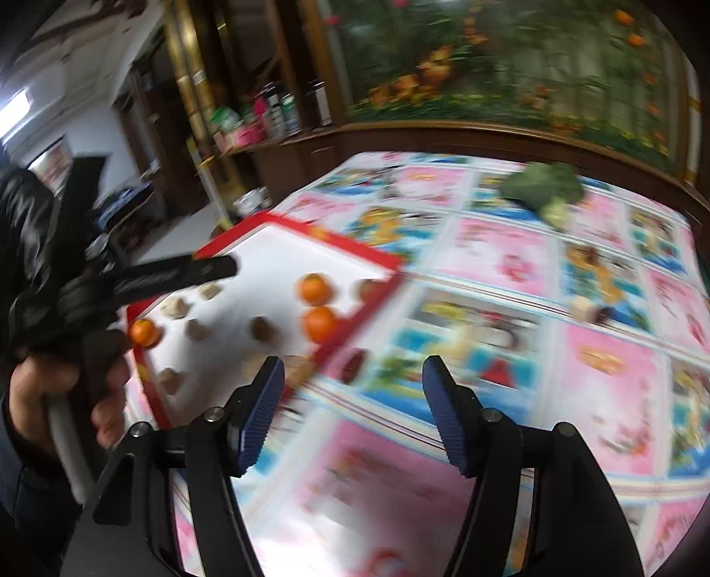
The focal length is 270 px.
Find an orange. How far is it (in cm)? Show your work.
Pixel: (314, 287)
Edges: (302, 277), (327, 302)
Apparent span = √((327 - 302)² + (302 - 277)²) = 35 px
Actual span ≈ 3.2 cm
Distance = focal length · actual span / apparent span = 270 · 3.2 / 35 = 24.7 cm
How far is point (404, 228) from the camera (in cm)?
33.6
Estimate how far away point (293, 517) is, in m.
0.125
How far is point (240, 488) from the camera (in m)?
0.142
